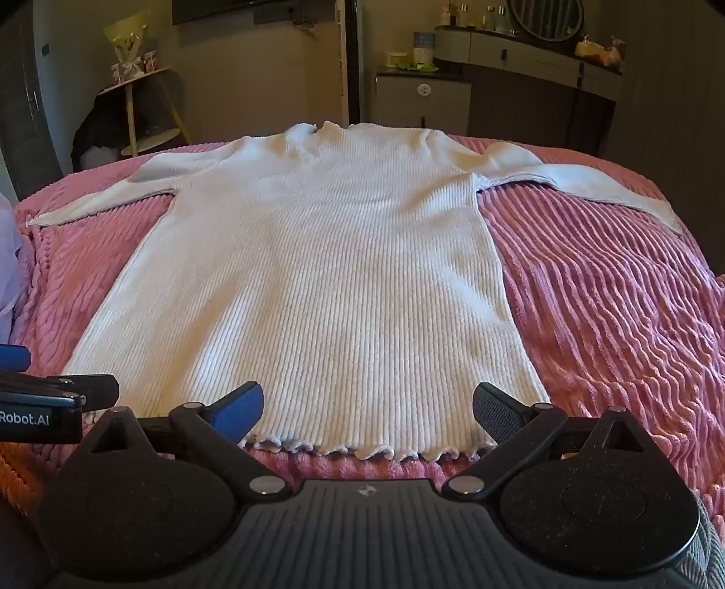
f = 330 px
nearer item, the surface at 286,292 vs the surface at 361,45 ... the surface at 286,292
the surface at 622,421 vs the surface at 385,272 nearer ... the surface at 622,421
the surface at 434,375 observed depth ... 9 inches
